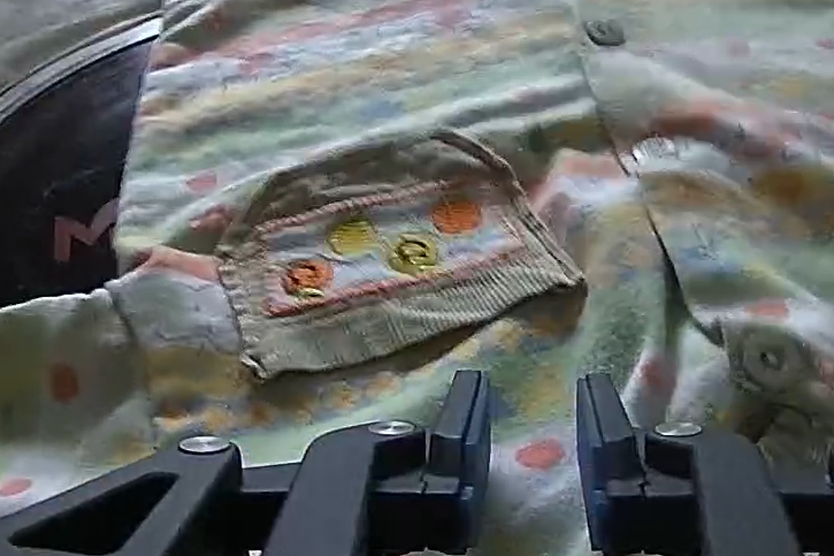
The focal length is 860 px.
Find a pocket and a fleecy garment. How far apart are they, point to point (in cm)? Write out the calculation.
Pocket: at (357, 257), depth ≈ 21.5 cm
Fleecy garment: at (824, 204), depth ≈ 21.8 cm
Gap in the image plane ≈ 12.3 cm
Depth gap = 21.8 - 21.5 = 0.3 cm
Distance = √(gap in the image plane² + depth gap²) = √(12.3² + 0.3²) = 12.3 cm
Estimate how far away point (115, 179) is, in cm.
24.9
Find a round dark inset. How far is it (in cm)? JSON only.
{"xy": [18, 226], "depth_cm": 23.2}
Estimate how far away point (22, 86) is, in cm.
29.2
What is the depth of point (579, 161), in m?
0.241
